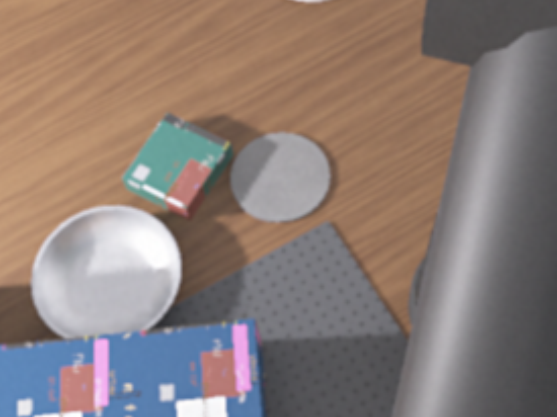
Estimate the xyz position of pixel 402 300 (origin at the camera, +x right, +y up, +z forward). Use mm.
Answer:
(110, -82, 851)

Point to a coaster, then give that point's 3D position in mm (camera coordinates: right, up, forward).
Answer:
(280, 177), at (2, 30, 908)

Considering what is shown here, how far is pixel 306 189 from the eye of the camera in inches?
35.44

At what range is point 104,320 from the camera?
856 millimetres

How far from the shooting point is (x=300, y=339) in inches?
33.06

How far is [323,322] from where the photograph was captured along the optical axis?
0.845 m

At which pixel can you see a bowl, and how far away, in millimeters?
(106, 274), 876 millimeters

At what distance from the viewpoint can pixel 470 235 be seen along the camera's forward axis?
27.4 centimetres

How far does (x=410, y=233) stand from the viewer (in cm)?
87.8

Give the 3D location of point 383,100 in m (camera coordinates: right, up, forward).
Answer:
(0.103, 0.106, 0.940)

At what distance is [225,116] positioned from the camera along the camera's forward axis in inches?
37.22

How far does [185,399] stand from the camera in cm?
76.4
